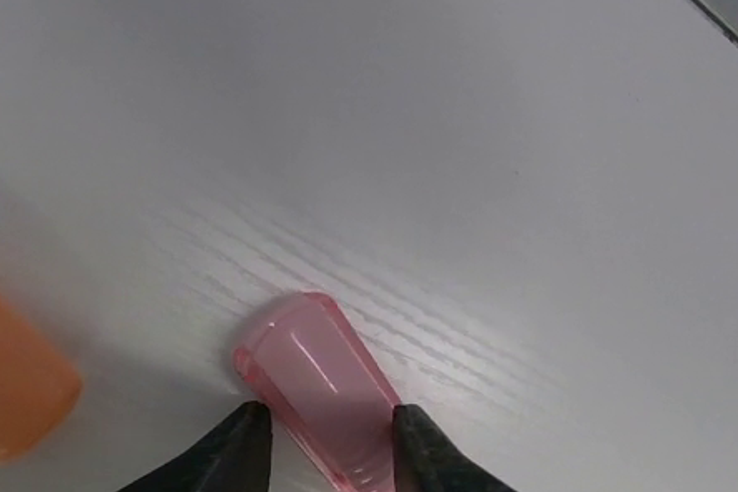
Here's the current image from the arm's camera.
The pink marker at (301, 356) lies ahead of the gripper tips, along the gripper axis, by 1.0 centimeters.
